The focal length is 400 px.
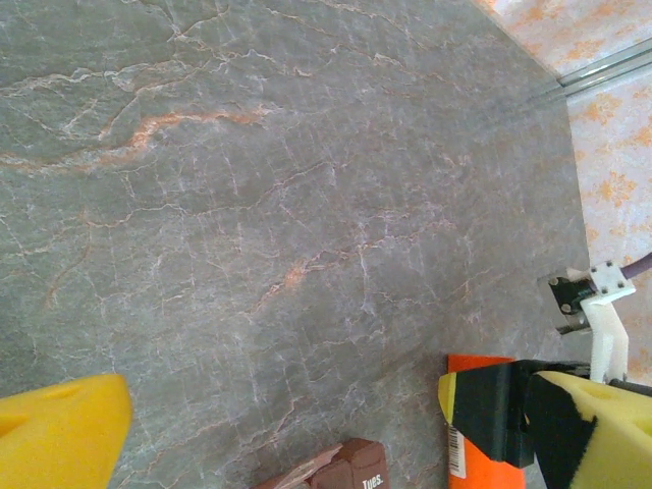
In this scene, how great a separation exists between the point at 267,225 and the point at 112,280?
9.0 centimetres

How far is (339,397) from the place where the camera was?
0.832ft

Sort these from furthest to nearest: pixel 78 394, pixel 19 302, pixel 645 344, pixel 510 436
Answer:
pixel 645 344, pixel 510 436, pixel 19 302, pixel 78 394

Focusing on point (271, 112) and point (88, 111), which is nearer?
point (88, 111)

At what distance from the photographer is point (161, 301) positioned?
19.2cm

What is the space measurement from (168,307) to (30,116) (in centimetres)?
10.2

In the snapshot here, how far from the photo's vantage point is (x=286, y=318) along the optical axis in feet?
0.778

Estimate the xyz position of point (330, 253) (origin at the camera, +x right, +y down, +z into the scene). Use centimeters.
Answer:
(0.6, 0.5, 26.7)

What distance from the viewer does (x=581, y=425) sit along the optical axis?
7.3 cm

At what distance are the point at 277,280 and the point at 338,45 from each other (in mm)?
191

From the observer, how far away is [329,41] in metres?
0.300

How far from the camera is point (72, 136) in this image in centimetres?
17.8

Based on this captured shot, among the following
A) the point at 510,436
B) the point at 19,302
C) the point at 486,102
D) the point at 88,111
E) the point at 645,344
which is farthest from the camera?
the point at 645,344

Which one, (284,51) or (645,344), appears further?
(645,344)

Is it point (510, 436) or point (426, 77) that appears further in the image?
point (426, 77)

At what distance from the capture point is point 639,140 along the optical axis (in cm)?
63.1

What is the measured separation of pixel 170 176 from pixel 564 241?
54.3 centimetres

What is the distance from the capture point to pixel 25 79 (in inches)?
6.69

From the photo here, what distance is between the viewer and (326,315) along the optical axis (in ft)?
0.843

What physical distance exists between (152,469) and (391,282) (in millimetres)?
194

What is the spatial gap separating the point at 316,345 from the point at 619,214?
635 mm

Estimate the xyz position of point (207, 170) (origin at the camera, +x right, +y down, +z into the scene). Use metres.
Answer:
(-0.062, -0.041, 0.218)

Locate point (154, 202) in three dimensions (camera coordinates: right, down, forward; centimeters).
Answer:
(-8.2, -2.1, 19.7)
